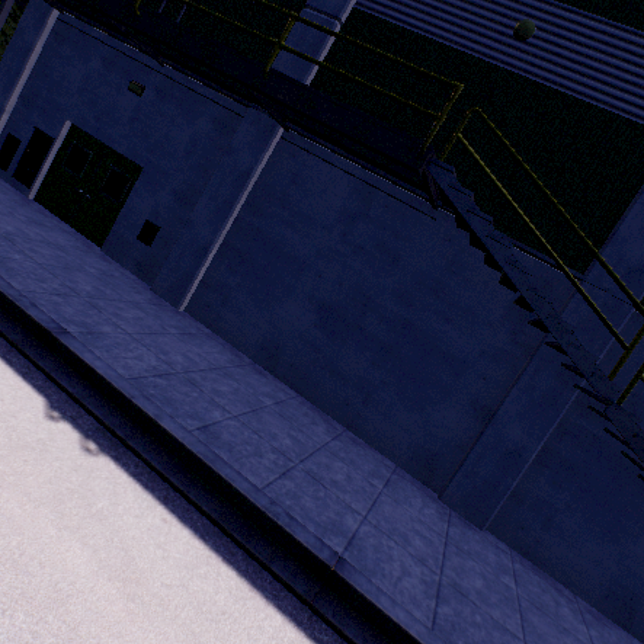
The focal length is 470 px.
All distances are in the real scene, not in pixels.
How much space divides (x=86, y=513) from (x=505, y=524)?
743 cm

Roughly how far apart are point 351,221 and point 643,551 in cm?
814

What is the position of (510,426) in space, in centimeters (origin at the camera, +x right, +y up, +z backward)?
(353, -194, -867)

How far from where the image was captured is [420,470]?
9.37 m

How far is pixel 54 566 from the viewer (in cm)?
387

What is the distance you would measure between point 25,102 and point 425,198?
38.4ft

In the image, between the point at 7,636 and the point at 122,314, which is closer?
the point at 7,636

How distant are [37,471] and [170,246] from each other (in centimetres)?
758

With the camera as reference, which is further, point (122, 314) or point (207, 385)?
point (122, 314)

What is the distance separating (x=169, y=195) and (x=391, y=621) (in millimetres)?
10073

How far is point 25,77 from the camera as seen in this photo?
13.0 metres

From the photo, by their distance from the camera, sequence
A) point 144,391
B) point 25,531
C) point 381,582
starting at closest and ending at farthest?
point 25,531 → point 381,582 → point 144,391

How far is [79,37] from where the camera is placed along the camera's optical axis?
41.2 ft

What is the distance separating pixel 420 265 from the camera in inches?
373

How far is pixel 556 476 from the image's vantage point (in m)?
8.59

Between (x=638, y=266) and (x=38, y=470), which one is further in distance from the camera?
(x=638, y=266)

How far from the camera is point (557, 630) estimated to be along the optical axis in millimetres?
6884

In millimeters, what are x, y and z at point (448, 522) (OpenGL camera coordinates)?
(2245, -3539, -8300)

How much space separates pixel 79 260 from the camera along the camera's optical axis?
1038 centimetres

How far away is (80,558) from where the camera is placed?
4.05 m

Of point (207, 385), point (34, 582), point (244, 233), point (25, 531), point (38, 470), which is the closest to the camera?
point (34, 582)

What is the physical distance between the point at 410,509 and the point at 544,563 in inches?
117

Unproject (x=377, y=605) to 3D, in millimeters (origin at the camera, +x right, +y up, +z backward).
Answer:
(606, -3076, -5145)
